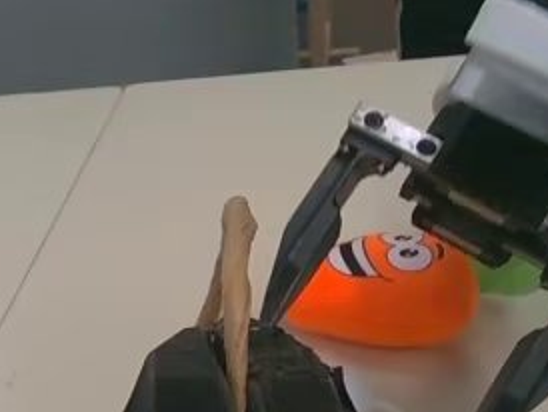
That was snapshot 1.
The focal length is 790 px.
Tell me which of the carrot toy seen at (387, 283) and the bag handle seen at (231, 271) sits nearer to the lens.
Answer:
bag handle
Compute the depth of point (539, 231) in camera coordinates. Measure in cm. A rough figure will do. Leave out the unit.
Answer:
24
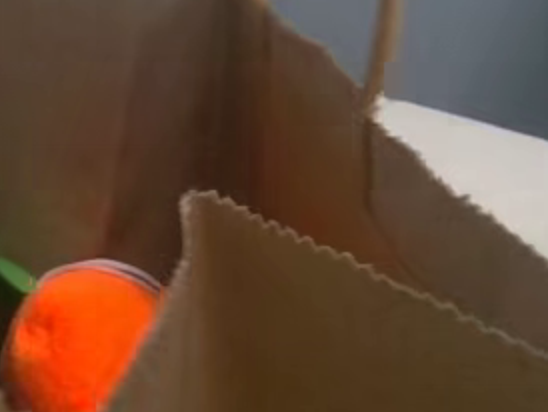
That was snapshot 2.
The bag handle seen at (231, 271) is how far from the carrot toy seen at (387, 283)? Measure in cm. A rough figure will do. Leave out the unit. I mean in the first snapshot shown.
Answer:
27
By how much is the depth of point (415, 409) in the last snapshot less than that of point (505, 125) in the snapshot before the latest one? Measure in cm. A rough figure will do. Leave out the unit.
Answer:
16
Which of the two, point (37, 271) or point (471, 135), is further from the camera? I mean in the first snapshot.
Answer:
point (37, 271)
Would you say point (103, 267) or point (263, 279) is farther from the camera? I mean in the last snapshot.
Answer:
point (103, 267)
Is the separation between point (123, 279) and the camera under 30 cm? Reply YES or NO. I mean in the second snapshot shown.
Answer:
YES
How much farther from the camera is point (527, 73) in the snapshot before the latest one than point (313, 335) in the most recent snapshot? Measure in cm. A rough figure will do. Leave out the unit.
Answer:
15
